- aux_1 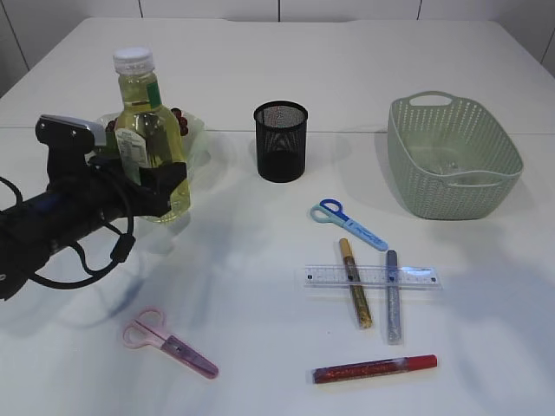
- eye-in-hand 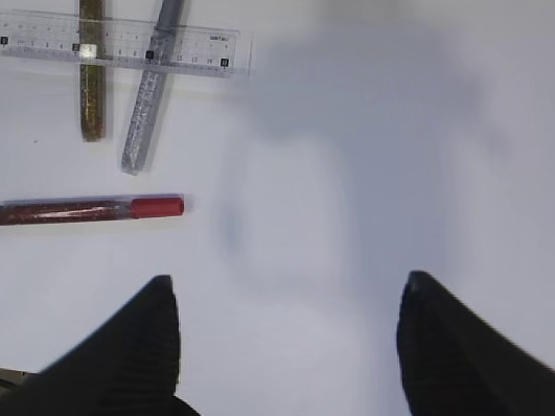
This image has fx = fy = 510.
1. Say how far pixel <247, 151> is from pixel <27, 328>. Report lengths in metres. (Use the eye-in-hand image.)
My estimate is 0.198 m.
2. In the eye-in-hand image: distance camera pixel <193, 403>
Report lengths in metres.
I'd estimate 0.367 m.
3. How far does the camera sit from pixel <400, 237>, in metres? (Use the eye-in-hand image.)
Depth: 0.349 m.
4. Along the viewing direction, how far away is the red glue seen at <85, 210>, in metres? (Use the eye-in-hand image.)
I'd say 0.353 m.
